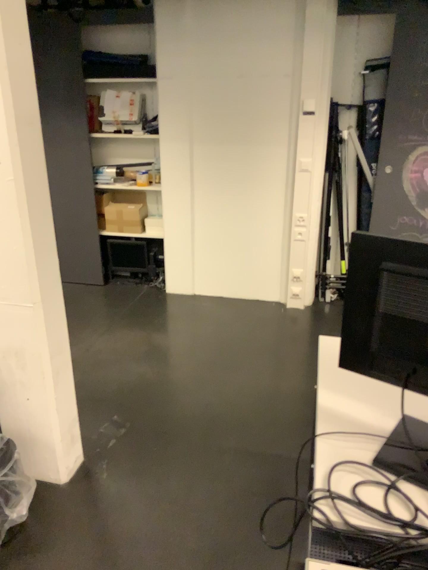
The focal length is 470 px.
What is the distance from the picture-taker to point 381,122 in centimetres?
325

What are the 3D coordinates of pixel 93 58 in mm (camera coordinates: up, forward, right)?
(1661, 3533, -897)

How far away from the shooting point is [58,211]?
12.9ft

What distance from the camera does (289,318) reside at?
11.6 feet

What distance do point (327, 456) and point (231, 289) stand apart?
2.78 metres

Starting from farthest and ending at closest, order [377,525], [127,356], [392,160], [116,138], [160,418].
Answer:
1. [116,138]
2. [392,160]
3. [127,356]
4. [160,418]
5. [377,525]

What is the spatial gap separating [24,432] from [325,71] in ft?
9.13

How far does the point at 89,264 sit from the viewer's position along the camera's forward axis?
410 centimetres

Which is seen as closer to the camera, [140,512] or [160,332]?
[140,512]

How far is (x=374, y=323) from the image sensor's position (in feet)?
3.54

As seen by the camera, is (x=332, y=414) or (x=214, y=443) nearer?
(x=332, y=414)

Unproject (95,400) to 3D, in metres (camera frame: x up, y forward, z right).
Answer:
(-0.66, 2.53, -0.63)

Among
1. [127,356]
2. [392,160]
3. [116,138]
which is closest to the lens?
[127,356]

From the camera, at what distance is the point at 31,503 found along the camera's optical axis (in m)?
1.88

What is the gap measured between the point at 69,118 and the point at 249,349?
2296 mm

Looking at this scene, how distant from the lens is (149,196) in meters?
4.03

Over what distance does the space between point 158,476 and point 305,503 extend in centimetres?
76

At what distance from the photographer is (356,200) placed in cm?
367

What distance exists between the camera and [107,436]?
225 cm

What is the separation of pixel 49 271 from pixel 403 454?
130 cm

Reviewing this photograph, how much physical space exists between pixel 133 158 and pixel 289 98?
1.43 metres

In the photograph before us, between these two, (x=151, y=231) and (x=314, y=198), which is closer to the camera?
(x=314, y=198)

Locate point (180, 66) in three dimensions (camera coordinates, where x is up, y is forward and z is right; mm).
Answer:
(1503, 3330, -230)
